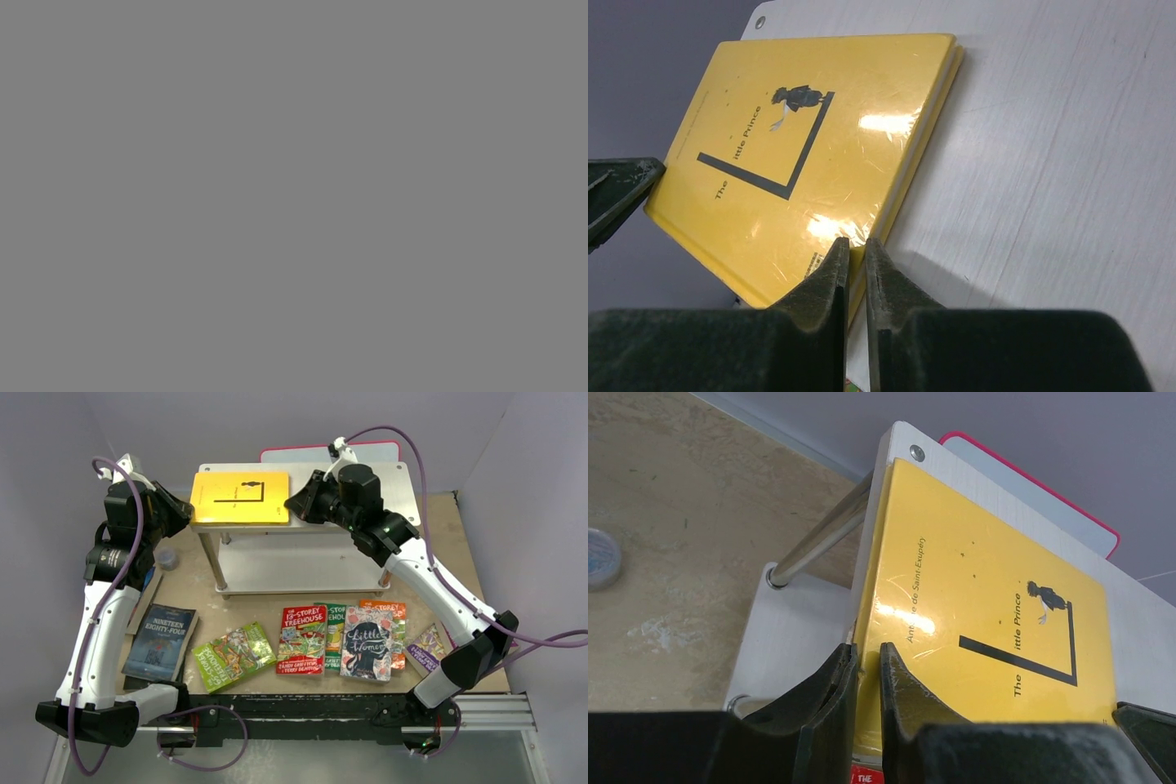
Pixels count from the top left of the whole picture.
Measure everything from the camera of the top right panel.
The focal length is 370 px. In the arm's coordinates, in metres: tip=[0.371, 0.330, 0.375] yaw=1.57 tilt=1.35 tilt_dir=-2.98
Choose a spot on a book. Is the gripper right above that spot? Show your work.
Book: pixel (809, 151)
Going straight down, the gripper lands at: (874, 251)
Offset right in the image: about -0.023 m
Offset up in the image: about 0.049 m
Image right, in the arm's axes = (cos(yaw), sin(yaw)) = (cos(1.57), sin(1.57)) = (0.001, 1.000)
Image up, in the arm's axes = (-sin(yaw), cos(yaw)) = (-1.000, 0.001)
Move = offset right * image right + offset up * image up = -0.023 * (0.001, 1.000) + 0.049 * (-1.000, 0.001) = (-0.049, -0.023) m
Goal = tip + move = (0.371, 0.330) + (-0.049, -0.023) = (0.322, 0.307) m
Distance to move = sqrt((-0.049)^2 + (-0.023)^2) = 0.054 m
Lined up (within 0.02 m)? 0.054 >= 0.02, so no
